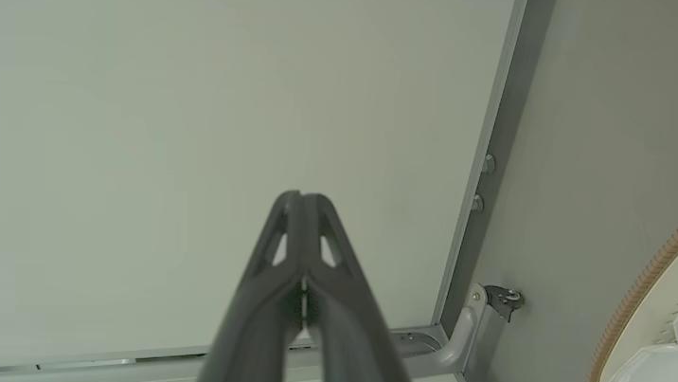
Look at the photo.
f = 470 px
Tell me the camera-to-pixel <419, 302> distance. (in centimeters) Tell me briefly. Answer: 103.1 cm or so.
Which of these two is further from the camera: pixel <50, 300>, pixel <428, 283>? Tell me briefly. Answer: Pixel <428, 283> is farther.
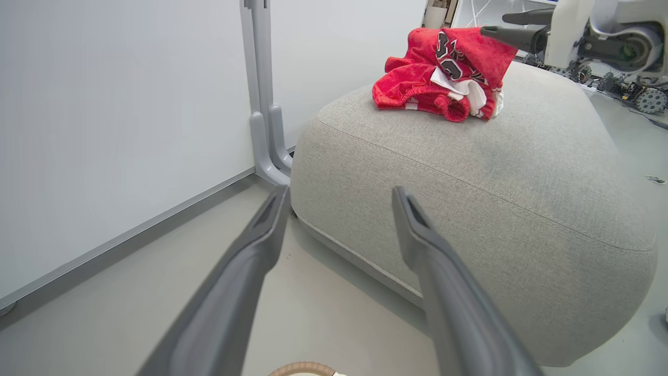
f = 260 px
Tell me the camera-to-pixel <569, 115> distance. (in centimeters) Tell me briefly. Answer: 51.2 cm or so.
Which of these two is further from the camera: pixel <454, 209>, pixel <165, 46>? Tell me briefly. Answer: Pixel <165, 46> is farther.
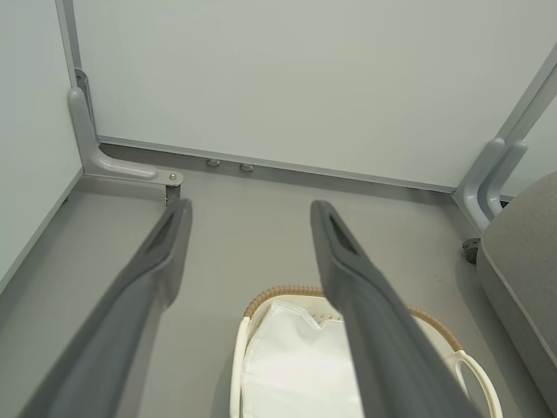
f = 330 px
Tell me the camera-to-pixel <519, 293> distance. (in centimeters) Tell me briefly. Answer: 59.6 cm or so.
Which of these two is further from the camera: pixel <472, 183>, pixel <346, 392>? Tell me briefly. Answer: Pixel <472, 183> is farther.
